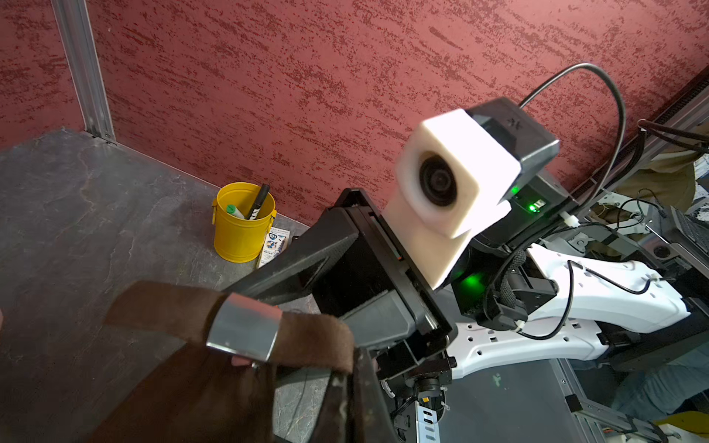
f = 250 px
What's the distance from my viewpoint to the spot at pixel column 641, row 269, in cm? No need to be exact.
29 cm, roughly.
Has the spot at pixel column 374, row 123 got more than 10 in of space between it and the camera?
yes
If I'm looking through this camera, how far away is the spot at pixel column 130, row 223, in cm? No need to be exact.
Looks like 45 cm.
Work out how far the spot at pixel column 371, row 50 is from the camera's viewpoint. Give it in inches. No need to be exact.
The spot at pixel column 371, row 50 sits about 17 in away.
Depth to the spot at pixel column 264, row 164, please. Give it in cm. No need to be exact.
It's roughly 59 cm from the lens.
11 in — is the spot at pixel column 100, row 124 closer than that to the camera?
no
